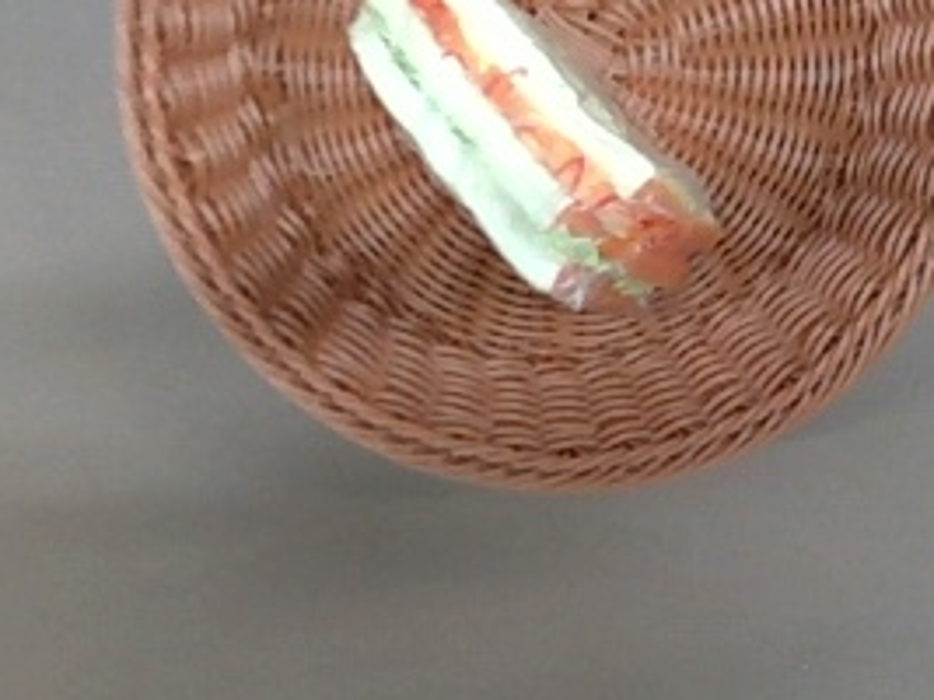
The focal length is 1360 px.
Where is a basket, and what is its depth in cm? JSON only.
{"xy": [232, 250], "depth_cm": 48.0}
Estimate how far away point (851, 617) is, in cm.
56.7
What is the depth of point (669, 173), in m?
0.393
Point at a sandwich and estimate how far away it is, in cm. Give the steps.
Location: (526, 145)
Edge pixels: (452, 191), (575, 71)
Size in pixels = √((575 − 452)² + (191 − 71)²) = 172 px
True size ≈ 5.1 cm
Depth = focal length × true size / size in pixels = 1360 × 5.1 / 172 = 40.3 cm
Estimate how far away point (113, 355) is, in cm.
53.9
